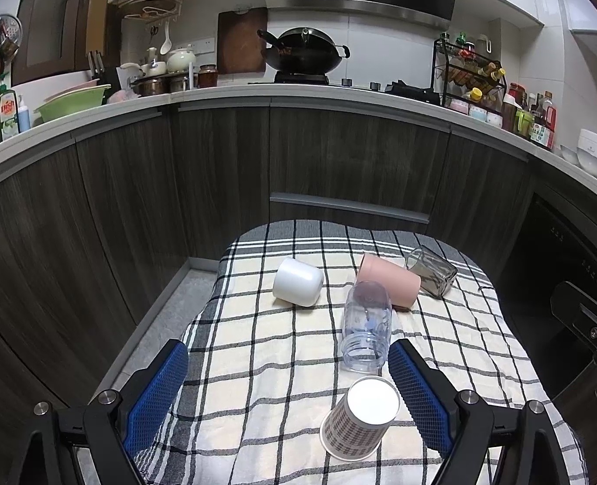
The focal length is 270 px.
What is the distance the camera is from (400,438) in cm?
23.5

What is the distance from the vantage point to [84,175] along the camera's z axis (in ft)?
1.677

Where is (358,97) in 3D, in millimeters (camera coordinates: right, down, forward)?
(184, -444, 720)

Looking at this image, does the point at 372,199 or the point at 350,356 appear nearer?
the point at 350,356

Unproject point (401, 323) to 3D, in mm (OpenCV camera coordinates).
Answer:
(171, 129, 403)

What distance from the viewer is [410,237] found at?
0.643 m

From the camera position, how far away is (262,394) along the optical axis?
0.933 ft

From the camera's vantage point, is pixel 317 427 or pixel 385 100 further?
pixel 385 100

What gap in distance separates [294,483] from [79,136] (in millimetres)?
795

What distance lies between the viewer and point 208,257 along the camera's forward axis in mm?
1166

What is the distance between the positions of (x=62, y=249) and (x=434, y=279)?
82.4 cm

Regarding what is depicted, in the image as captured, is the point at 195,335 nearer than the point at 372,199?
Yes

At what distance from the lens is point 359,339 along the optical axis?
0.304 meters

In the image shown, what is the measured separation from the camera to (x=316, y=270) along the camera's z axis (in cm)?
40.9

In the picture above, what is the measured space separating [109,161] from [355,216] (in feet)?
2.699

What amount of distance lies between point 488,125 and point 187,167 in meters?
1.094

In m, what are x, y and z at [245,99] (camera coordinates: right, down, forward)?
(-0.170, -0.478, 0.785)

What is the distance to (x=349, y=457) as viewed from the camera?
0.213 metres

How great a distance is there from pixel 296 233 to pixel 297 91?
0.463 metres

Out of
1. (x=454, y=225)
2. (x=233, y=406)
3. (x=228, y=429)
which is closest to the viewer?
(x=228, y=429)

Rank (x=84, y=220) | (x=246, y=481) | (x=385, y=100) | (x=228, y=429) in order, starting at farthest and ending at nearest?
(x=385, y=100) → (x=84, y=220) → (x=228, y=429) → (x=246, y=481)

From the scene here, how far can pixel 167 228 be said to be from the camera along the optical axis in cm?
97.1

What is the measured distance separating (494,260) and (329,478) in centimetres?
109.3
